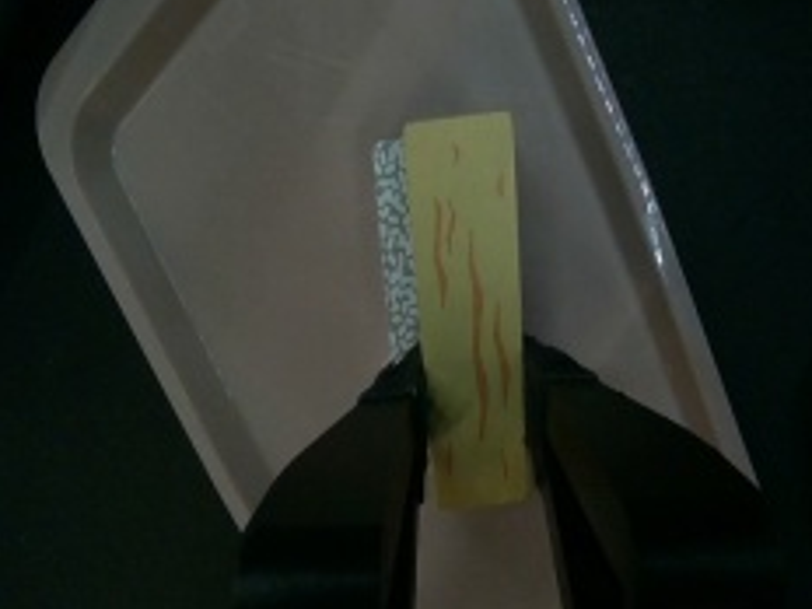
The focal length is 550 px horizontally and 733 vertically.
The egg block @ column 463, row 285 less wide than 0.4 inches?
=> no
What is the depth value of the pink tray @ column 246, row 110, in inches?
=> 6.3 inches from the camera.
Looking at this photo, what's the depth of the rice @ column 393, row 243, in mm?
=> I'd estimate 143 millimeters.
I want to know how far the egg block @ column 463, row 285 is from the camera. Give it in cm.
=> It's 12.5 centimeters away.
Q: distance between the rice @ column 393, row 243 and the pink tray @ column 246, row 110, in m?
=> ~0.057 meters
